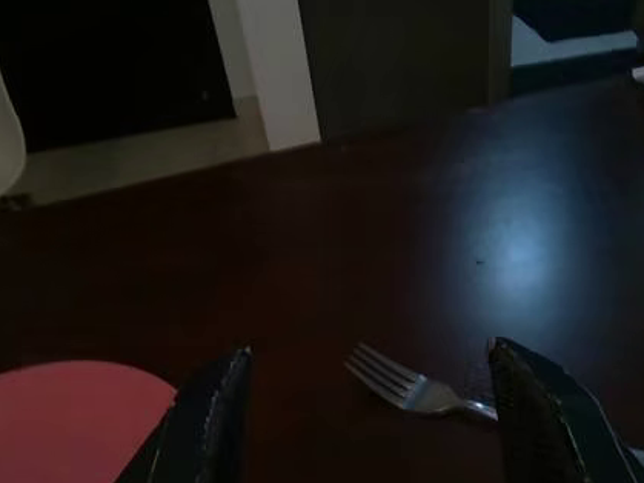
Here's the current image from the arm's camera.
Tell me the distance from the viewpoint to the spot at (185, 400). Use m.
It's about 0.086 m away.
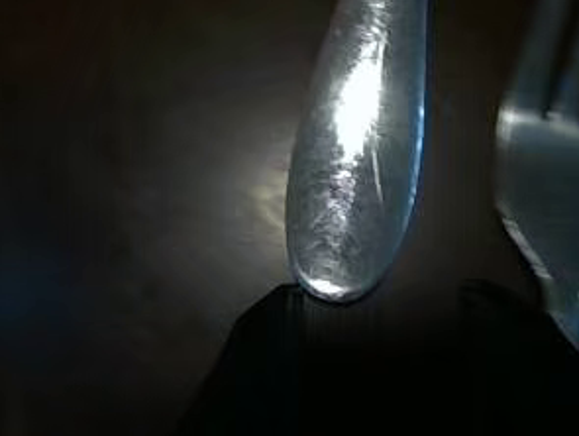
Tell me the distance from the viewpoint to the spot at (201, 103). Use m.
It's about 0.118 m away.
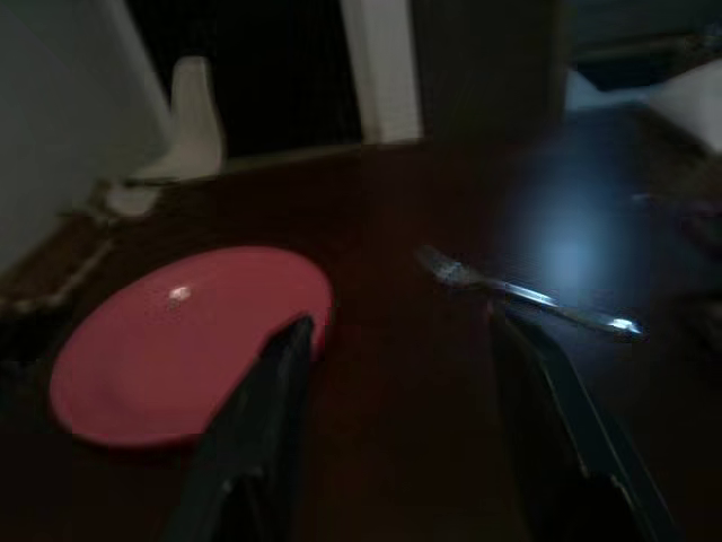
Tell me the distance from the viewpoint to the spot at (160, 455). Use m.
It's about 0.286 m away.
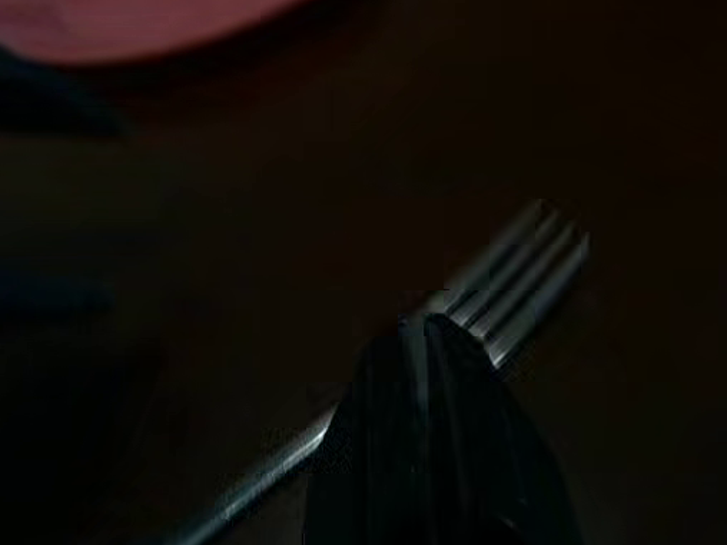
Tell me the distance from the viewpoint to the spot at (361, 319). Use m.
It's about 0.127 m away.
